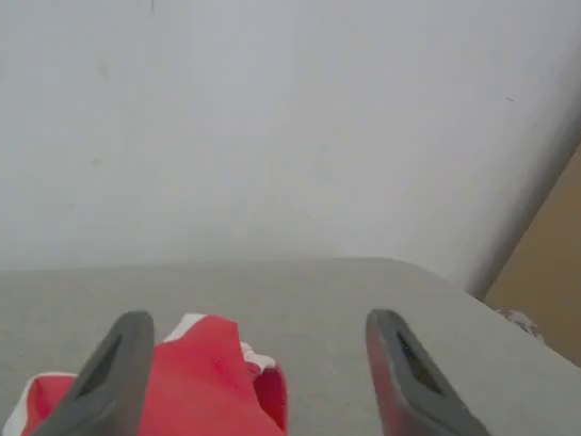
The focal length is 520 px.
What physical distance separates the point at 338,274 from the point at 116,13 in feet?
1.046

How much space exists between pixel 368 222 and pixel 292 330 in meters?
0.444

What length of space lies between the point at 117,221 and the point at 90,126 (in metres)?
0.110

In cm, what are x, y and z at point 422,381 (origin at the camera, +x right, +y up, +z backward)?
(2.1, -2.6, -8.3)

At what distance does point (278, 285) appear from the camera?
0.470 metres

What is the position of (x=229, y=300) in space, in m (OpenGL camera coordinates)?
(-0.049, -0.066, -0.415)

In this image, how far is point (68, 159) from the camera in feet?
1.627

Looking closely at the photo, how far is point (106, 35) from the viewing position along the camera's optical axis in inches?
18.22

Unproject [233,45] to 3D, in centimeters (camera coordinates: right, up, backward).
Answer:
(-5.8, 17.4, -54.0)

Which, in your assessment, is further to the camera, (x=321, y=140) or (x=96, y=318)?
(x=321, y=140)

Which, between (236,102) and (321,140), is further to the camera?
(321,140)

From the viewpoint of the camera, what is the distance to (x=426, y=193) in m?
0.872

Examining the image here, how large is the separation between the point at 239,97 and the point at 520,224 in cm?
77.6

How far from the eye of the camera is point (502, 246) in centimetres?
113.5

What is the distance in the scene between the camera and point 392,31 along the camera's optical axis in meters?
0.653

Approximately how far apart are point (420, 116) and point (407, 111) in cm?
3.4

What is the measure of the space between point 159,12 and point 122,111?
0.318ft

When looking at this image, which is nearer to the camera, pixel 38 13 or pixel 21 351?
pixel 21 351

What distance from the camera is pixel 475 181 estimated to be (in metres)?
0.946

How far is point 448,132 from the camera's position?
0.822 meters

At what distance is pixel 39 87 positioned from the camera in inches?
17.74

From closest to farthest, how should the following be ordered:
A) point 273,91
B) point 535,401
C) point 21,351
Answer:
point 21,351, point 535,401, point 273,91

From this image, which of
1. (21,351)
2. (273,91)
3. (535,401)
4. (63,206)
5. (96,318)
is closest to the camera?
(21,351)
